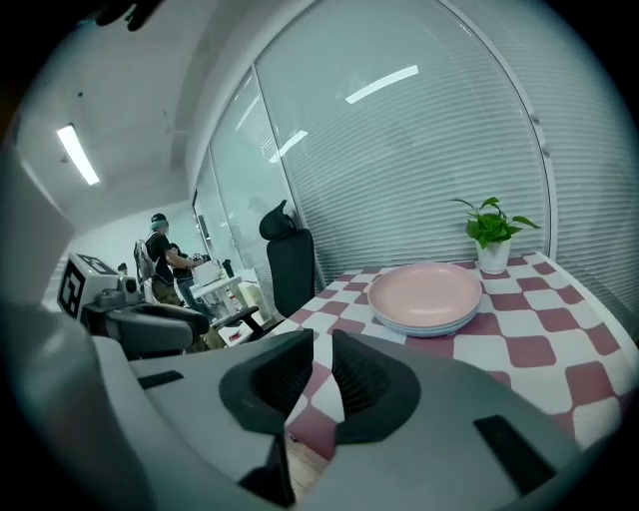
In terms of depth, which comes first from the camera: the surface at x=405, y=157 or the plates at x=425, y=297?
the plates at x=425, y=297
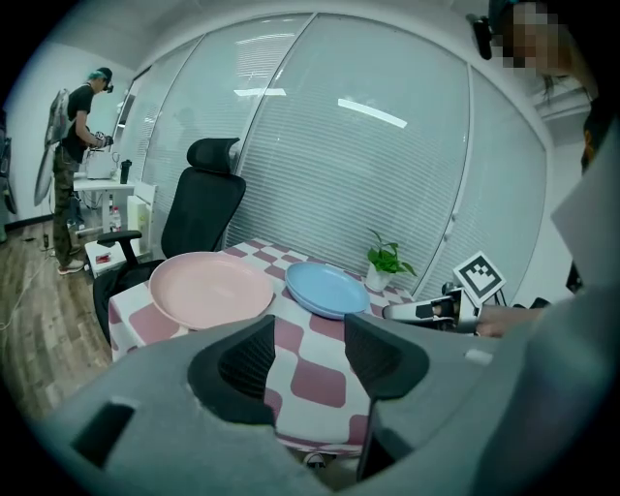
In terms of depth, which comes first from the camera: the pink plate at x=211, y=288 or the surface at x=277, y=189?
the pink plate at x=211, y=288
